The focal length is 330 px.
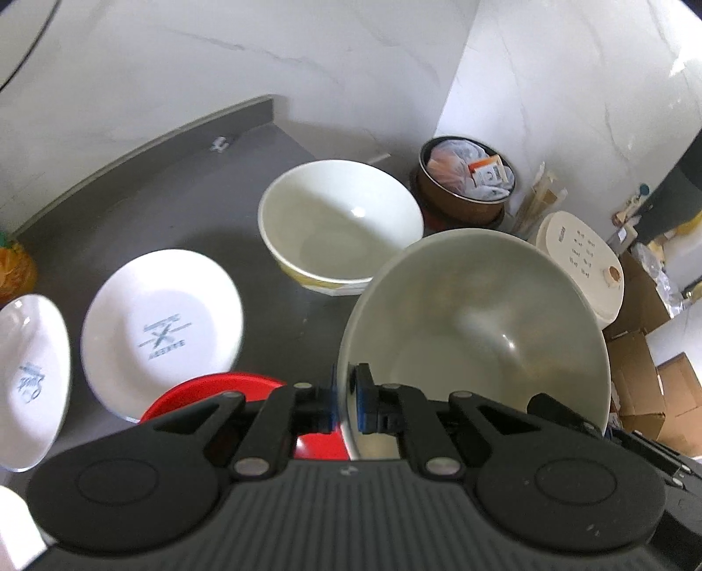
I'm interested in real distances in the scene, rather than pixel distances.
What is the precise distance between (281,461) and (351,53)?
63.6 cm

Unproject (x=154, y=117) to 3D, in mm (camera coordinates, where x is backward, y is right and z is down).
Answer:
(-347, -271, -247)

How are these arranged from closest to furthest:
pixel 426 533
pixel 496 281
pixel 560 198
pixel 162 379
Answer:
pixel 426 533 < pixel 496 281 < pixel 162 379 < pixel 560 198

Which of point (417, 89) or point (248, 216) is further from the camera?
point (417, 89)

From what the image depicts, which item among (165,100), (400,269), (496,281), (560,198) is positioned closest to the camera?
(400,269)

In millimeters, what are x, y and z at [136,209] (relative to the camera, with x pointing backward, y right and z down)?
(-368, -290, -117)

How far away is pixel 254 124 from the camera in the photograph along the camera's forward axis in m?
0.465

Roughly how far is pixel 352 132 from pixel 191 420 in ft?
2.345

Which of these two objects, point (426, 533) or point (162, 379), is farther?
point (162, 379)

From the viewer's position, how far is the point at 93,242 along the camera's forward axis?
335 mm

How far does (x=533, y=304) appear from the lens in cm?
17.6

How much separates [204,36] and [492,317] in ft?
1.537

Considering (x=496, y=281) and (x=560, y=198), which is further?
(x=560, y=198)

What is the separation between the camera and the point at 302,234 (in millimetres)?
362

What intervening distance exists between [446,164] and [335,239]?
442 mm

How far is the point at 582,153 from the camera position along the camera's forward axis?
0.565m

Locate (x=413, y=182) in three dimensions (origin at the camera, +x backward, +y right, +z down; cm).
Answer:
(-72.7, 15.1, -26.5)

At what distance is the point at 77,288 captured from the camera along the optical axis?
0.991 ft

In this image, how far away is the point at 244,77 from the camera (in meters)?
0.398

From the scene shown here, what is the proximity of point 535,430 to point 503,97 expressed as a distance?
2.811 ft

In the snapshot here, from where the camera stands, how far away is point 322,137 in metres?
0.620

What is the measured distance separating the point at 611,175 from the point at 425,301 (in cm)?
71.4

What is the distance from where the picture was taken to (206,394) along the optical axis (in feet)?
0.711
